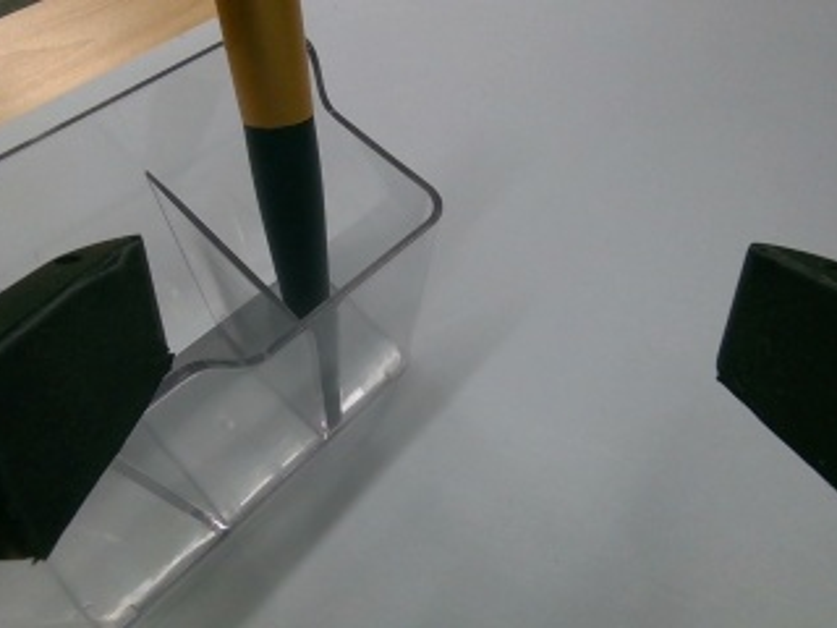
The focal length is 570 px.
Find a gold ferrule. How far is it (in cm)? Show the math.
Pixel: (278, 79)
Endpoints: (230, 66), (305, 57)
Span in the image = √((305 - 230)² + (66 - 57)²) = 76 px
True span ≈ 1.6 cm
Distance from the camera = focal length × true span / span in the image = 570 × 1.6 / 76 = 12.0 cm
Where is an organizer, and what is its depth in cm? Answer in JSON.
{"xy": [139, 168], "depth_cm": 13.3}
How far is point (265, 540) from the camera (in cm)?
17.4
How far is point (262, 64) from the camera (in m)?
0.119
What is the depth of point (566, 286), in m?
0.226
